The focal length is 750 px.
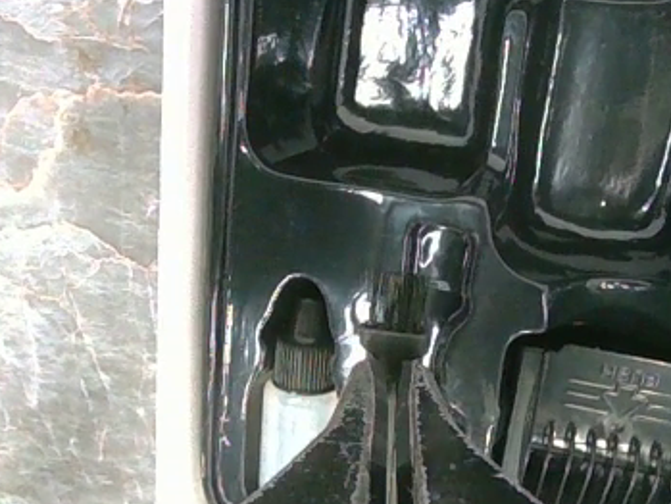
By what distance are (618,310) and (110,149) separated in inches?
6.57

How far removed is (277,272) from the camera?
17.6 cm

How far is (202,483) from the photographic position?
0.642 feet

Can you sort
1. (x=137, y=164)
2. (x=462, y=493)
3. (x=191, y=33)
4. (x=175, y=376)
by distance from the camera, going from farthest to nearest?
(x=137, y=164) > (x=175, y=376) > (x=191, y=33) > (x=462, y=493)

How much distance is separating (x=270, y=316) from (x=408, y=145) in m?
0.057

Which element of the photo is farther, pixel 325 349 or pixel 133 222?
pixel 133 222

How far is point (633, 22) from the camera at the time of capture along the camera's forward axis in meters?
0.168

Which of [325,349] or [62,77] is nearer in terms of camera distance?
[325,349]

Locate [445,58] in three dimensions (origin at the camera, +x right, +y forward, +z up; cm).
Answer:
(2.8, 19.1, 4.9)

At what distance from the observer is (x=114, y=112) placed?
245mm

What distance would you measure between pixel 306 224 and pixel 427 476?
0.297 feet

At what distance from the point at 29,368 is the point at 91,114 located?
98 millimetres

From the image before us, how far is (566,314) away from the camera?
0.158 meters

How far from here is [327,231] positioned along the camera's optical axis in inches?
6.66

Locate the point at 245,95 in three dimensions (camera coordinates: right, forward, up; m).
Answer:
(-0.019, 0.168, 0.034)

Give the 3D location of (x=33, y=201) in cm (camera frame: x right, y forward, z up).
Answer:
(-10.1, 26.3, 1.7)

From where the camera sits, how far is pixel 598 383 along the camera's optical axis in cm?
16.0

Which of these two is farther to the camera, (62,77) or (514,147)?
(62,77)

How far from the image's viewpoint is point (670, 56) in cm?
16.6

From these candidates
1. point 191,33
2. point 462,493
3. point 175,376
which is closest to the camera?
point 462,493

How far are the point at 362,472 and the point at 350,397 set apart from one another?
0.107 ft

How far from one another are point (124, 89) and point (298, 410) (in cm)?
12.0

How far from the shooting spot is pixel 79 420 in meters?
0.280
